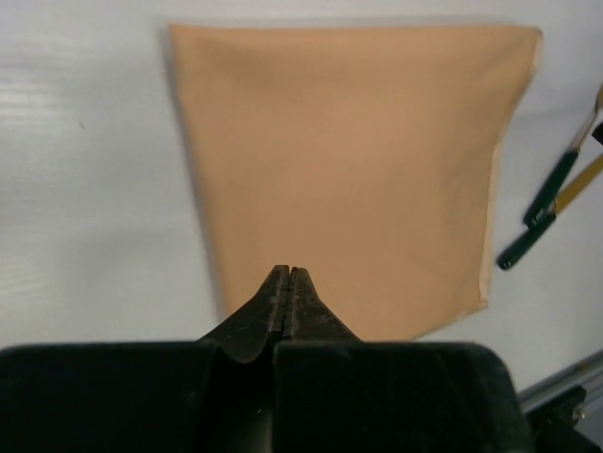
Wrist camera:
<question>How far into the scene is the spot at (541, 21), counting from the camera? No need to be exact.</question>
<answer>Approx. 295 mm</answer>
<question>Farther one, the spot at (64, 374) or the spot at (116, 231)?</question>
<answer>The spot at (116, 231)</answer>
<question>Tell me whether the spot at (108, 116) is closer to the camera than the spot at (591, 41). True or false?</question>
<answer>True</answer>
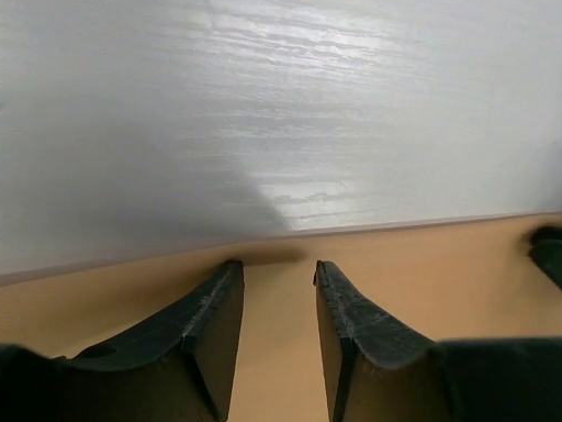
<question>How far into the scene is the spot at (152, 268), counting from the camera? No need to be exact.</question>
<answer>Approx. 136 mm</answer>
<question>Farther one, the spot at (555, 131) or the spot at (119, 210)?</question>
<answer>The spot at (555, 131)</answer>
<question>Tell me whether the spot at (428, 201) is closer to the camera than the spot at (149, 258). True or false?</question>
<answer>False</answer>
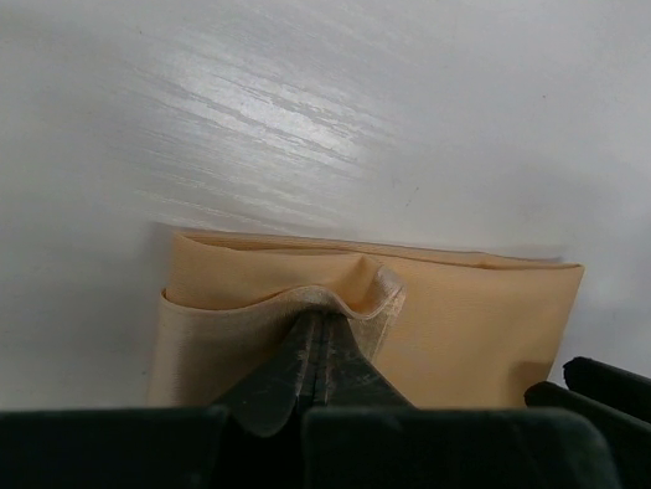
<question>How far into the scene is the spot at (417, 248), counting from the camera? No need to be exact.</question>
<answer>Approx. 165 mm</answer>
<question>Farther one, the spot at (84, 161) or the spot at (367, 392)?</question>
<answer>The spot at (84, 161)</answer>
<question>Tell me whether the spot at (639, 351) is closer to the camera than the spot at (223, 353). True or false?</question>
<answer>False</answer>
